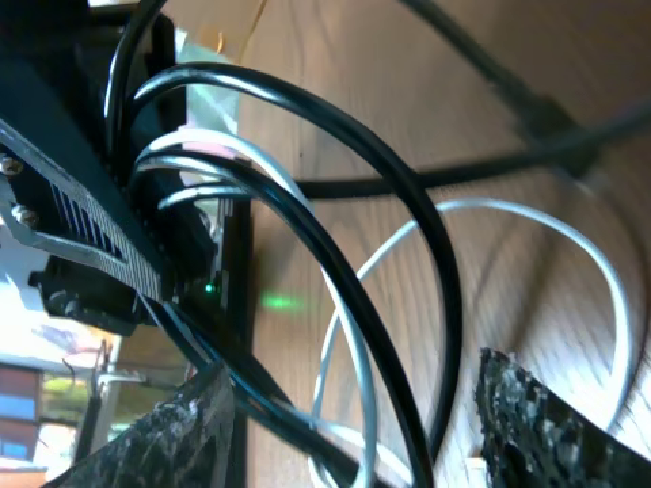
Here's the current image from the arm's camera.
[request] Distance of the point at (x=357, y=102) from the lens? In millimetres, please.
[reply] 331 mm
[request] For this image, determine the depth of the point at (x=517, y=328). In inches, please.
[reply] 6.2 in
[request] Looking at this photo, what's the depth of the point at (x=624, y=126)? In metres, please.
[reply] 0.139 m
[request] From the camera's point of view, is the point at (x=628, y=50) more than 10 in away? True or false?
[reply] False
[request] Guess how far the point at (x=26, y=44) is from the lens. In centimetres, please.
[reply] 13.7 cm
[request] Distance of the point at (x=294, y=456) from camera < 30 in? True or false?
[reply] True
